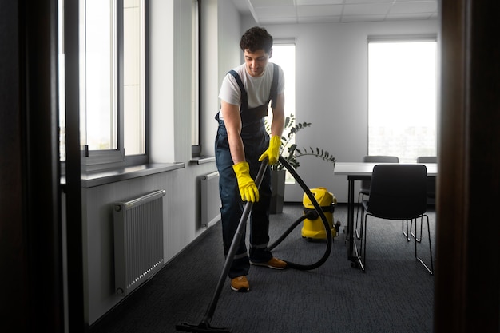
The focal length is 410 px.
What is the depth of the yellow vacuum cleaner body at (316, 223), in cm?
309.8
